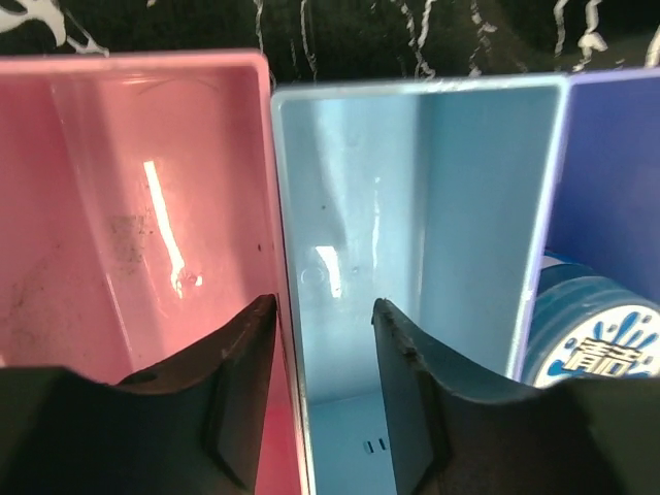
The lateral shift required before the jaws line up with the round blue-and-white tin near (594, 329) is 9.3 centimeters to the right.
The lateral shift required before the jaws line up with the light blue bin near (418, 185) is 4.0 centimeters to the right.
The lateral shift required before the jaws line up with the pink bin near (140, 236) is 7.5 centimeters to the left.
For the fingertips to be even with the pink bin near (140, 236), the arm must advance 2.6 centimeters.
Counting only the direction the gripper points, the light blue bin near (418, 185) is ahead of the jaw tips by 5.6 centimeters.
